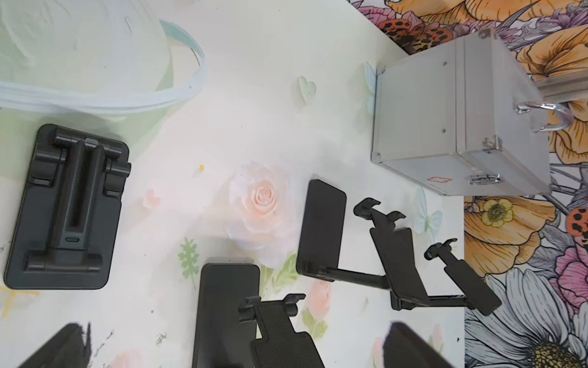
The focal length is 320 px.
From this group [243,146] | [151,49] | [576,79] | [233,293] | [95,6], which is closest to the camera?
[95,6]

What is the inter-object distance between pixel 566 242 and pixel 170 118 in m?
0.784

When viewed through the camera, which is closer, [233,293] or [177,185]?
[177,185]

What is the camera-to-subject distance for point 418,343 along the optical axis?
9.6cm

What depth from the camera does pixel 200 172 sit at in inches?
12.46

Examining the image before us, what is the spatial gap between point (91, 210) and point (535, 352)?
84.4 cm

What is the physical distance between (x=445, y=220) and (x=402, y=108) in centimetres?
29.3

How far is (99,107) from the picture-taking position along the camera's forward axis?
9.76 inches

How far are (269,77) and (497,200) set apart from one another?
652mm

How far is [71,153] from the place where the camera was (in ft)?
0.700

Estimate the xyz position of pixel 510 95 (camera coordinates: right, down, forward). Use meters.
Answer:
(0.285, -0.115, 0.484)

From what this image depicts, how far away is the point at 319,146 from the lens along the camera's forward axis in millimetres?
453

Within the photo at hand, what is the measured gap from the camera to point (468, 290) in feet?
1.617

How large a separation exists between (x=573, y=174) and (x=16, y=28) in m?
0.922

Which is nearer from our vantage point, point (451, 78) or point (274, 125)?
point (274, 125)

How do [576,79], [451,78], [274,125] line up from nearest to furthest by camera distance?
[274,125], [451,78], [576,79]

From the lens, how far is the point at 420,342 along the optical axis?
9.6cm

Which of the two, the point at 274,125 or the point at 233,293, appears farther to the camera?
the point at 274,125

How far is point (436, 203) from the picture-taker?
68.9 centimetres

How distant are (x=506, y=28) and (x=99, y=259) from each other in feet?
2.271

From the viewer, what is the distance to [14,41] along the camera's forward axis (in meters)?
0.205

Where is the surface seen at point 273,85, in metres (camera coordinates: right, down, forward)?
(-0.028, -0.117, 0.396)

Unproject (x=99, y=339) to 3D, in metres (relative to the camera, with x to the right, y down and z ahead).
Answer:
(-0.160, 0.119, 0.246)
